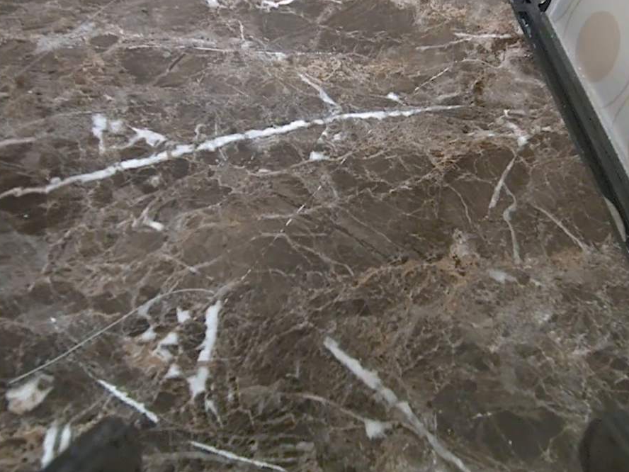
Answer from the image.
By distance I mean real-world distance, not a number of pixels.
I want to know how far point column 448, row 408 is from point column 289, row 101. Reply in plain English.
Straight line: 18.9 cm.
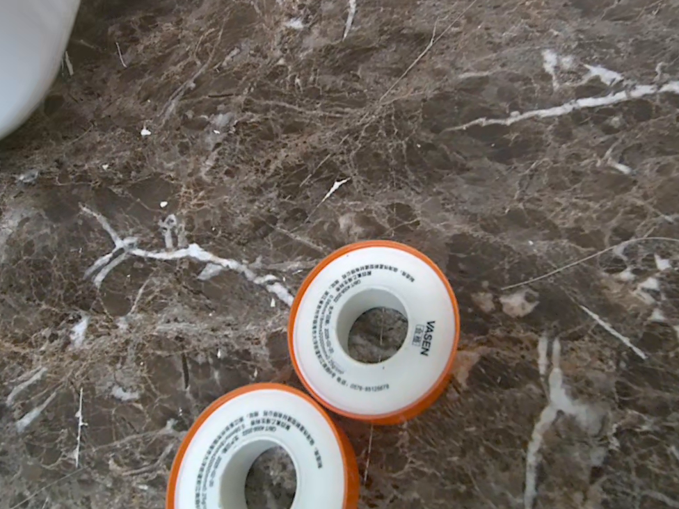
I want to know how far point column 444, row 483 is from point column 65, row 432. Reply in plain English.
Straight line: 18.2 cm.
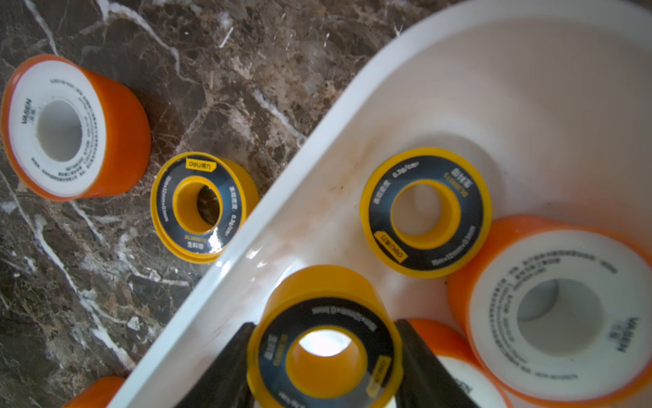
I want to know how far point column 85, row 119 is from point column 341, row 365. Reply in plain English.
Straight line: 17.2 cm.
